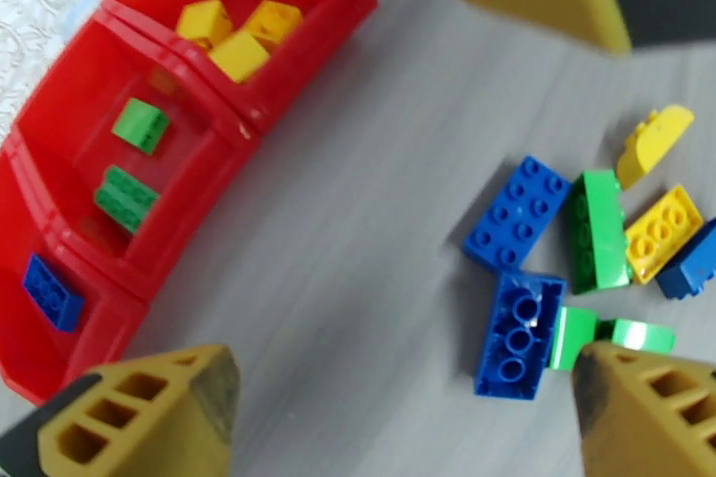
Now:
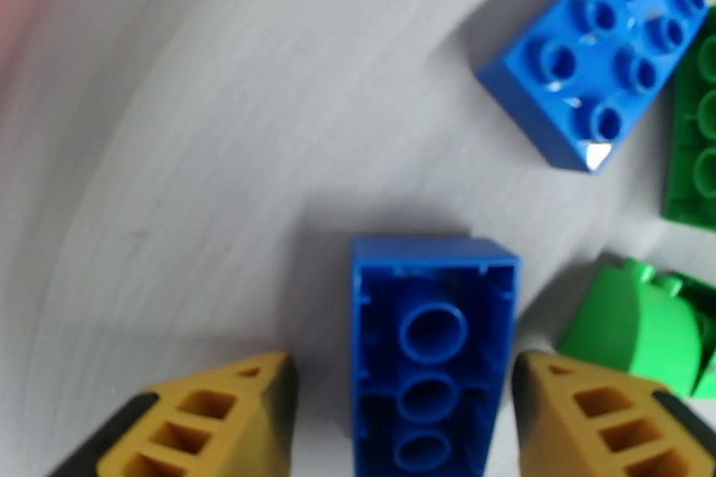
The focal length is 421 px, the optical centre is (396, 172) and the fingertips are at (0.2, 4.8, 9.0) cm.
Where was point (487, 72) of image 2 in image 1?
[464, 249]
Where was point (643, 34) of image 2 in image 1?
[528, 212]
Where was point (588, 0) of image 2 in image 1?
[496, 208]
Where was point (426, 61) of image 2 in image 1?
[437, 251]
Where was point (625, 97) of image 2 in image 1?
[518, 244]
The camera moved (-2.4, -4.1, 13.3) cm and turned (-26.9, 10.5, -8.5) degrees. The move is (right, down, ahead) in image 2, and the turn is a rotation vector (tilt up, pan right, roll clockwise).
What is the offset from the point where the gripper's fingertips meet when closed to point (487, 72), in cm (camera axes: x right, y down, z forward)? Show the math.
Match in image 1: (464, 249)
Lens distortion: small
Corrected for the turn = (464, 249) rotated by (26.9, -10.5, 8.5) degrees = (389, 51)
Shift in x = 389 - 487 = -98 px
Pixels from centre = 389 - 396 = -7 px
Depth = (focal length * move right - pixels from centre * move ahead) / shift = (421 * (-2.4) - (-7) * 13.3) / (-98) = (-1010.4 - (-93.1)) / (-98) = -917.3 / (-98) = 9.4 cm
Right of the camera = (x - centre x) * depth / focal length = (487 - 396) * 9.4 / 421 = 2.0 cm
Down from the camera = (y - centre y) * depth / focal length = (72 - 172) * 9.4 / 421 = -2.2 cm
Offset = (right, down, depth) - fingertips = (2.0, -2.2, 9.4) - (0.2, 4.8, 9.0) = (1.8, -7.0, 0.4) cm
Is that point where the fingertips would close? no
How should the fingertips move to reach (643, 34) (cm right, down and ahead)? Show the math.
Match in image 1: (528, 212)
Lens distortion: too large to triangulate
Estimated depth ≈ 8.0 cm
Right of the camera ≈ 5.7 cm
Down from the camera ≈ -3.2 cm
Offset = (right, down, depth) - fingertips = (5.7, -3.2, 8.0) - (0.2, 4.8, 9.0) = (5.5, -8.0, -1.0) cm
Is that point where the fingertips would close? no
